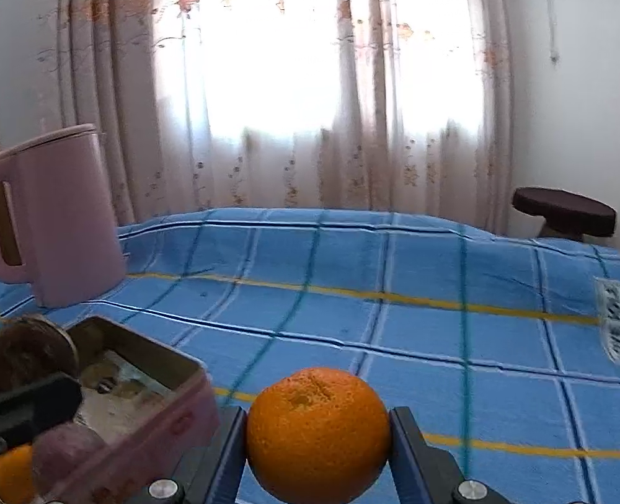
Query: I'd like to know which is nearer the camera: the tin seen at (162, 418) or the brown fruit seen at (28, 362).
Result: the brown fruit
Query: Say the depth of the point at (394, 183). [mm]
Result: 1630 mm
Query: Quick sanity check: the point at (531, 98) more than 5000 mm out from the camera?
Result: no
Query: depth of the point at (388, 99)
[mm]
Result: 1479 mm
